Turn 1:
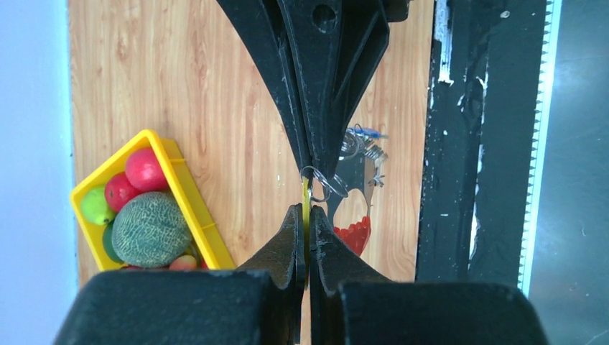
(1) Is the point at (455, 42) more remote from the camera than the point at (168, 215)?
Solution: nope
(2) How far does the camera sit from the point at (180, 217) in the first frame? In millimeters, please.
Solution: 482 mm
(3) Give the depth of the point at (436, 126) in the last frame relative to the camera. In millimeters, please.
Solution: 399 mm
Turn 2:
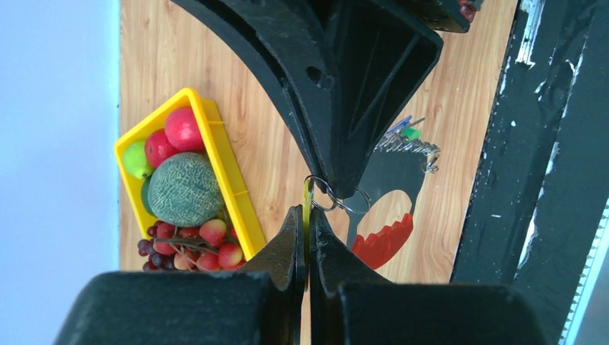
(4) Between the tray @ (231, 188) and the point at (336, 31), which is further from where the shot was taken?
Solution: the tray @ (231, 188)
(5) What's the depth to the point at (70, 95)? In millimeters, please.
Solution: 615 mm
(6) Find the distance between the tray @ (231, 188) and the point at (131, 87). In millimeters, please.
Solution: 361 mm
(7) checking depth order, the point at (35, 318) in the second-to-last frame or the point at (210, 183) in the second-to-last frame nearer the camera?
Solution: the point at (210, 183) in the second-to-last frame
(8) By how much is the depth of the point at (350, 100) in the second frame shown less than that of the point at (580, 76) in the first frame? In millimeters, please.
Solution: 222 mm
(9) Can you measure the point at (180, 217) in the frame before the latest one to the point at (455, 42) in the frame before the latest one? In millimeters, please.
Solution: 457 mm
